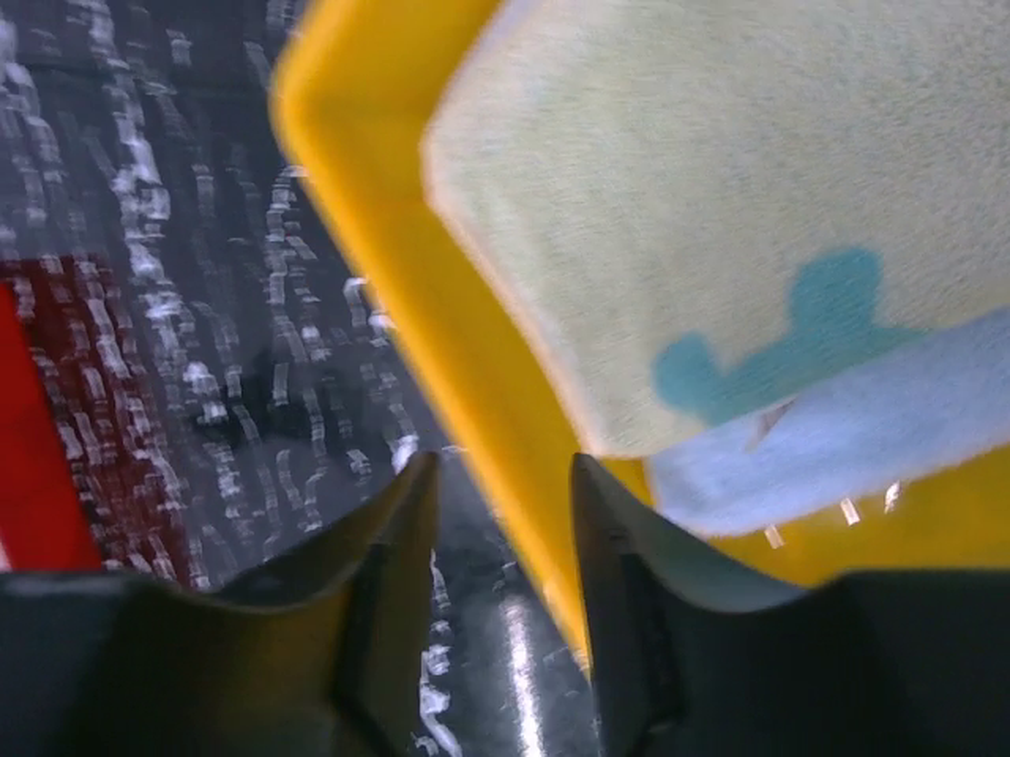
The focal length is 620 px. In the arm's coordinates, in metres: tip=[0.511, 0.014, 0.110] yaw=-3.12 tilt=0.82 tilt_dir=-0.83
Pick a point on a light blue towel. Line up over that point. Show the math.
Light blue towel: pixel (837, 434)
Spot straight below the gripper: (589, 416)
Offset right in the image ≈ 0.064 m
Offset up in the image ≈ 0.002 m
Image right, in the arm's axes = (cos(yaw), sin(yaw)) = (cos(-3.12), sin(-3.12)) = (-1.000, -0.022)
Image up, in the arm's axes = (-sin(yaw), cos(yaw)) = (0.022, -1.000)
Move = offset right · image right + offset up · image up = 0.064 · (-1.000, -0.022) + 0.002 · (0.022, -1.000) = (-0.064, -0.003) m
New position = tip + move = (0.511, 0.014) + (-0.064, -0.003) = (0.447, 0.011) m
Length of the move = √((-0.064)² + (-0.003)²) = 0.064 m
Lined up to begin with (within 0.02 m)? 0.064 ≥ 0.02, so no
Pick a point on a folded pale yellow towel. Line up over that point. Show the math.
Folded pale yellow towel: pixel (744, 205)
Spot straight below the gripper: (589, 416)
Offset right in the image ≈ 0.038 m
Offset up in the image ≈ 0.060 m
Image right, in the arm's axes = (cos(yaw), sin(yaw)) = (cos(-3.12), sin(-3.12)) = (-1.000, -0.022)
Image up, in the arm's axes = (-sin(yaw), cos(yaw)) = (0.022, -1.000)
Move = offset right · image right + offset up · image up = 0.038 · (-1.000, -0.022) + 0.060 · (0.022, -1.000) = (-0.037, -0.061) m
New position = tip + move = (0.511, 0.014) + (-0.037, -0.061) = (0.474, -0.047) m
Length of the move = √((-0.037)² + (-0.061)²) = 0.071 m
Lined up to begin with (within 0.02 m)? 0.071 ≥ 0.02, so no
